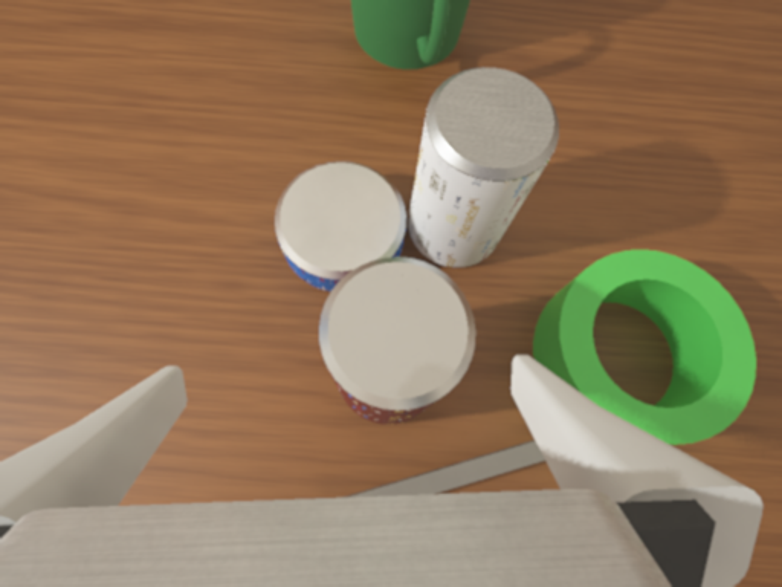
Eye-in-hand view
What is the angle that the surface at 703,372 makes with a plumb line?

Roughly 0 deg.

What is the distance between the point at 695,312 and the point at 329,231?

Roughly 9.1 inches.

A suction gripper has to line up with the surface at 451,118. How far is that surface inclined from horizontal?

Roughly 0 deg.

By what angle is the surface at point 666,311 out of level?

Roughly 90 deg.

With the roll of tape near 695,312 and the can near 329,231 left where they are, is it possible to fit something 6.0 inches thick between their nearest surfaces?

No.

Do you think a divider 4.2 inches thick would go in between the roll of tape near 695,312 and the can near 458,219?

No.

